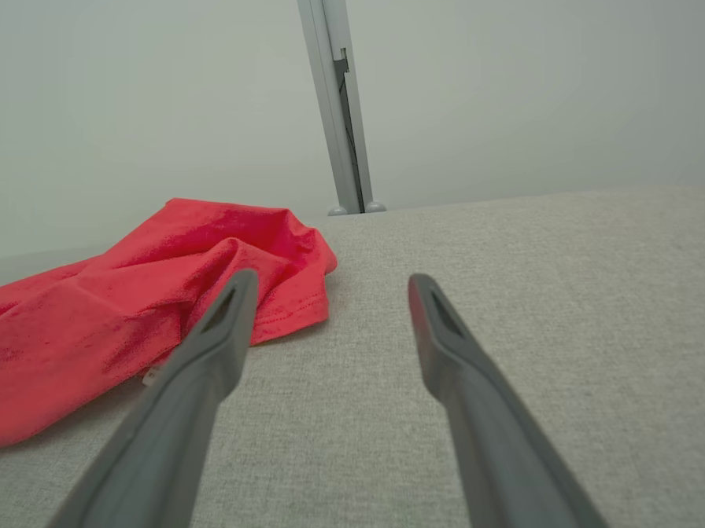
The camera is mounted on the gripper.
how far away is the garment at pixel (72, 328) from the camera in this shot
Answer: 210 mm.
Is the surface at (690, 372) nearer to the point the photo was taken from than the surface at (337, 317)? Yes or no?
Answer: Yes.
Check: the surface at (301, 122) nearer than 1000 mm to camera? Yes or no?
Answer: Yes.
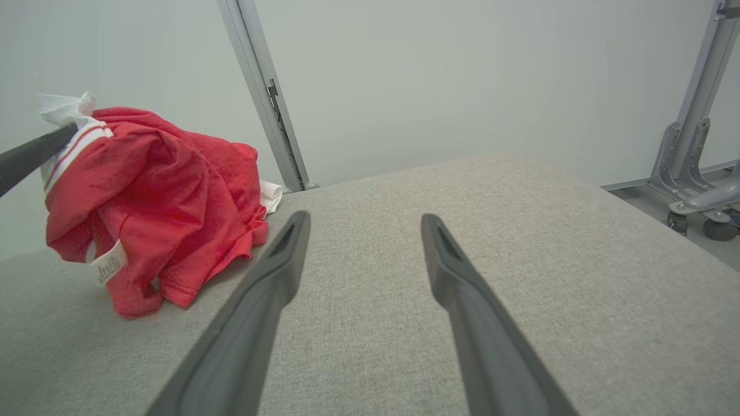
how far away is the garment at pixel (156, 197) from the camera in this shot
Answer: 232 mm.
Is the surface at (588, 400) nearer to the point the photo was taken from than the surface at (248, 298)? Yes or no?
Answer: No.
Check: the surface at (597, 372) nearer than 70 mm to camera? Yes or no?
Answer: No.
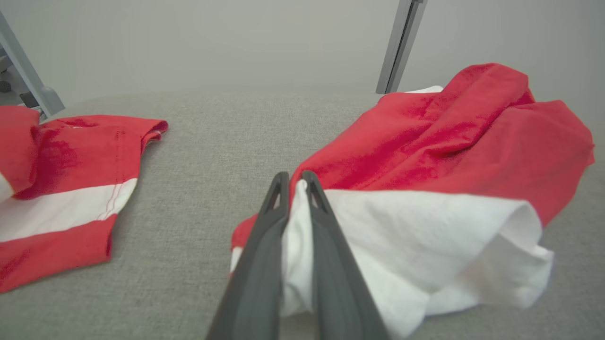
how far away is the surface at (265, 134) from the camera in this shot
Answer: 259 mm.
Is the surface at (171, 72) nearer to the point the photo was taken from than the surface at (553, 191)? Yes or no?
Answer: No.
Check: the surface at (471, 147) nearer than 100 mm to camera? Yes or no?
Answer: No.
